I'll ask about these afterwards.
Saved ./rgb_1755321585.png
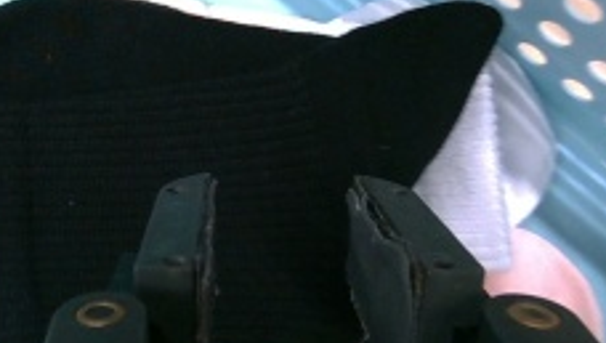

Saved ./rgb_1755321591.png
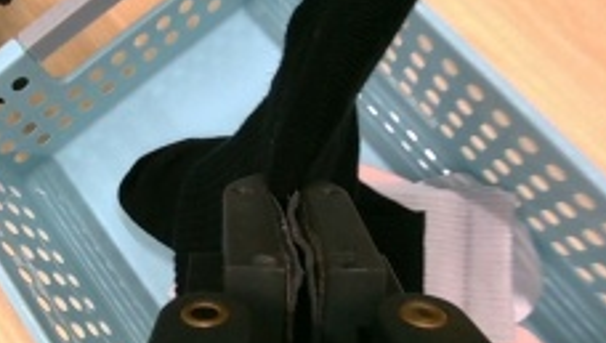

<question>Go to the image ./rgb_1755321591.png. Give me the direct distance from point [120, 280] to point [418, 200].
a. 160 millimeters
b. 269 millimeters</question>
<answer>a. 160 millimeters</answer>
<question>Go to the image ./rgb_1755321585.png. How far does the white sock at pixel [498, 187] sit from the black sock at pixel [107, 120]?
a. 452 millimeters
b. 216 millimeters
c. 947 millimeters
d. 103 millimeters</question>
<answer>d. 103 millimeters</answer>
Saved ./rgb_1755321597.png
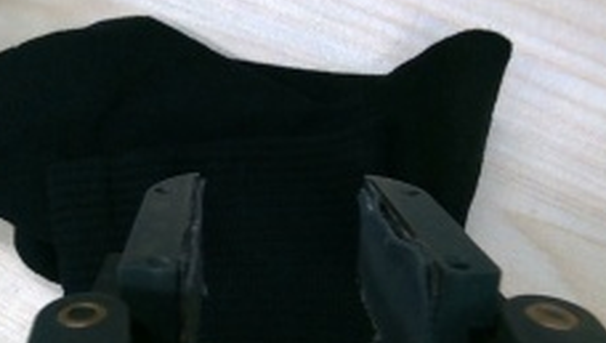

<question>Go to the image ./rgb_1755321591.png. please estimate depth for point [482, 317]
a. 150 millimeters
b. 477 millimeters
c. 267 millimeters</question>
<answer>c. 267 millimeters</answer>
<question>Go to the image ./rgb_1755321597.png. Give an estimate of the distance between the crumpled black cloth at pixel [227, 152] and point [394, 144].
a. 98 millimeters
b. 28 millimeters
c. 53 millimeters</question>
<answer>c. 53 millimeters</answer>
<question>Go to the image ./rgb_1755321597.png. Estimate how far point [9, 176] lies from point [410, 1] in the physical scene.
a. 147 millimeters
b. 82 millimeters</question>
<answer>a. 147 millimeters</answer>
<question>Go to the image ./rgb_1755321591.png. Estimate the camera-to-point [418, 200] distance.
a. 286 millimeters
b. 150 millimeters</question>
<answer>a. 286 millimeters</answer>
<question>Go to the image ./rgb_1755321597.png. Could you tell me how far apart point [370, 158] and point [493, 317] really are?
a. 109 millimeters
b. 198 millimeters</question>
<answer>a. 109 millimeters</answer>
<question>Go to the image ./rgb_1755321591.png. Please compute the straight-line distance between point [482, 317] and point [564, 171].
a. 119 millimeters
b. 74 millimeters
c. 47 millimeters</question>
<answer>b. 74 millimeters</answer>
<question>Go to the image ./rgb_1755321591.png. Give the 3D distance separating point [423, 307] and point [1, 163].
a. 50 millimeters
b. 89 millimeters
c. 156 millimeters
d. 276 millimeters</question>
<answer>d. 276 millimeters</answer>
